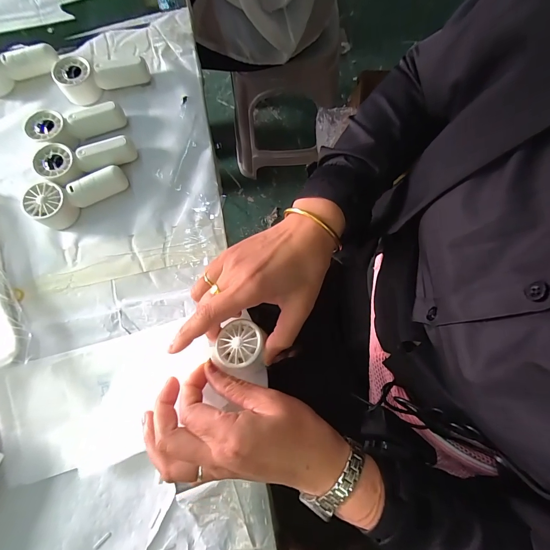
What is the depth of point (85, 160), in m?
0.361
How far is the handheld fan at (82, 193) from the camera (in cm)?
36.6
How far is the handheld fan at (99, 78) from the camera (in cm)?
40.2
